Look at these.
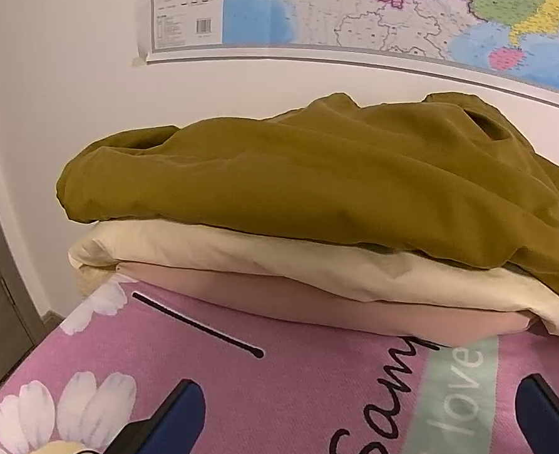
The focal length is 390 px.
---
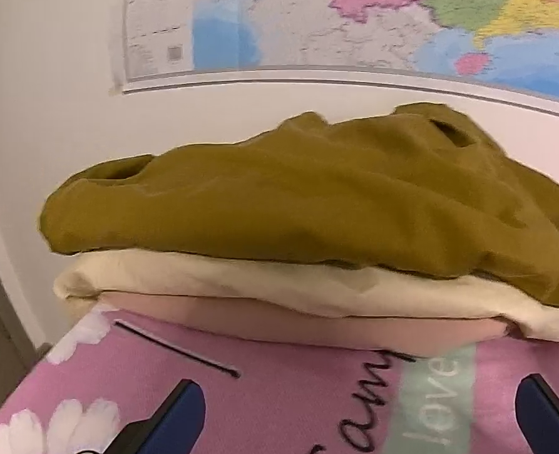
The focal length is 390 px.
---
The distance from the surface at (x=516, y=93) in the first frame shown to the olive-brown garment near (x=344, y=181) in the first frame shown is 0.275 meters.
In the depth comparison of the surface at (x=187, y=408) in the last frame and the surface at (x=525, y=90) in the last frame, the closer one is the surface at (x=187, y=408) in the last frame.
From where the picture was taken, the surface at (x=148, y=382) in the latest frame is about 0.231 meters away.
